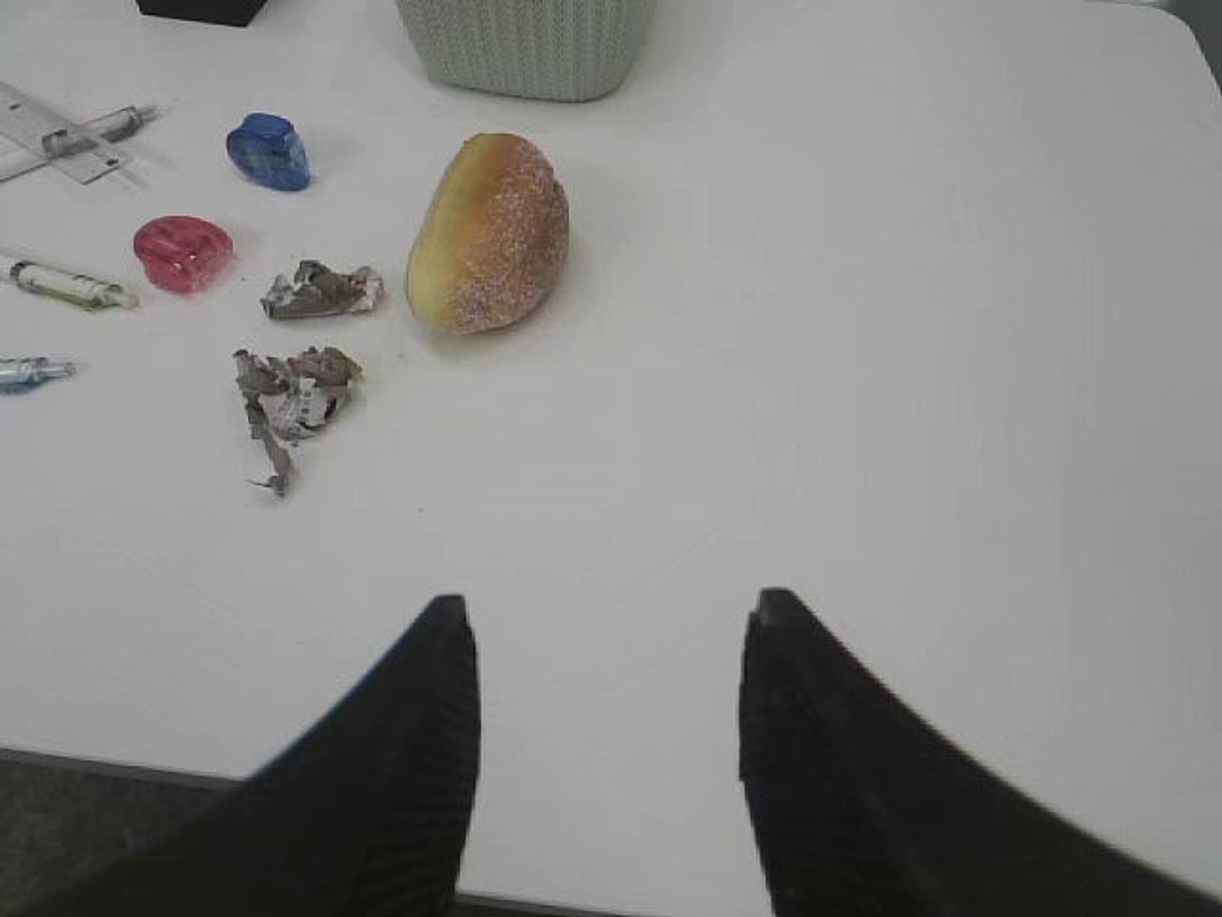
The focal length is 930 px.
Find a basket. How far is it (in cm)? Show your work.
Position in the image: (526, 44)
Opposite edges: (415, 51), (642, 51)
Span in the image = 642 - 415 = 227 px
Real span ≈ 12.9 cm
Depth = focal length · real span / span in the image = 930 · 12.9 / 227 = 52.9 cm
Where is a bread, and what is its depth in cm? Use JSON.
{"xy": [491, 232], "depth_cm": 40.3}
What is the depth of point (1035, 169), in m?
0.53
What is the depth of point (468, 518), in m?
0.38
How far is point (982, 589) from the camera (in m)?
0.37
